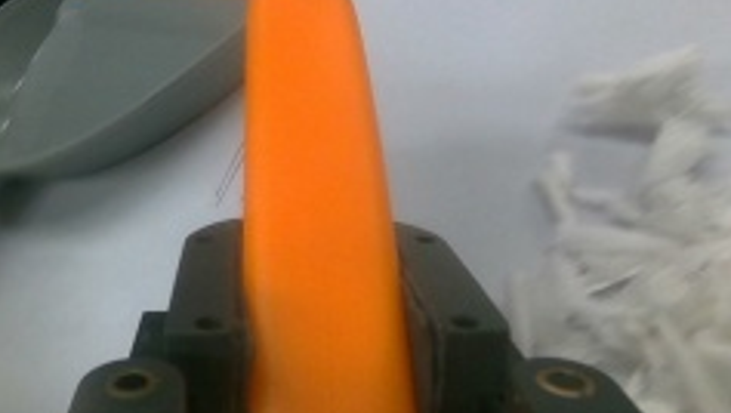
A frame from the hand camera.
* **farther from viewpoint the spot at pixel (673, 291) vs the spot at pixel (309, 272):** The spot at pixel (673, 291).
* **depth reading for the spot at pixel (448, 204):** 0.202 metres.
* **point-to-point distance the spot at pixel (673, 291)–the spot at pixel (309, 272):** 0.112 metres.
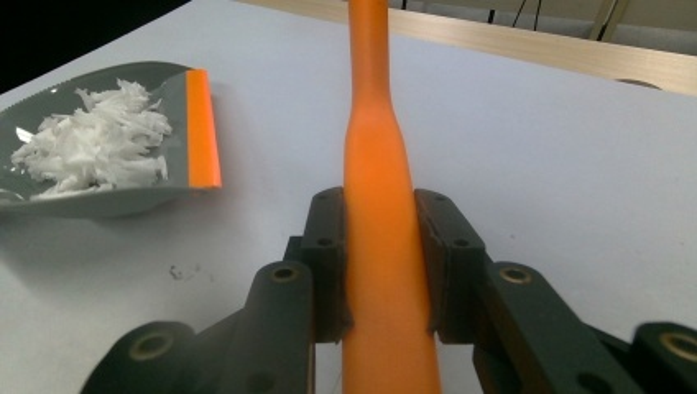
* **farther from viewpoint the spot at pixel (403, 361) vs the spot at pixel (671, 227):** The spot at pixel (671, 227).
* **depth reading for the spot at pixel (420, 119):** 0.273 metres.
* **point-to-point distance the spot at pixel (433, 164)–the spot at pixel (403, 361):** 0.181 metres.
